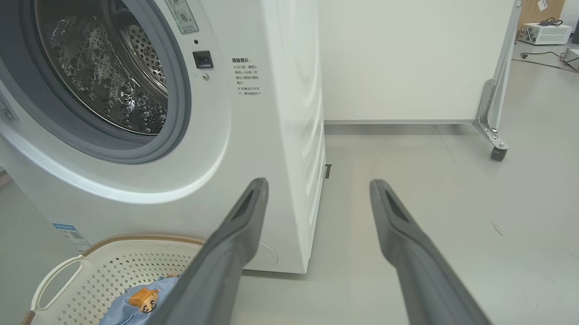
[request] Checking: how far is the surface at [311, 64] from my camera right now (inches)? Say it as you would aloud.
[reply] Twenty-one inches.
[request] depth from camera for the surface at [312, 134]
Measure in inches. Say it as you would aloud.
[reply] Twenty-three inches.
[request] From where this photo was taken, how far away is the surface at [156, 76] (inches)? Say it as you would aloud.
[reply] Twenty-eight inches.
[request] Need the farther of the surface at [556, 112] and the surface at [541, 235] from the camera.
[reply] The surface at [556, 112].
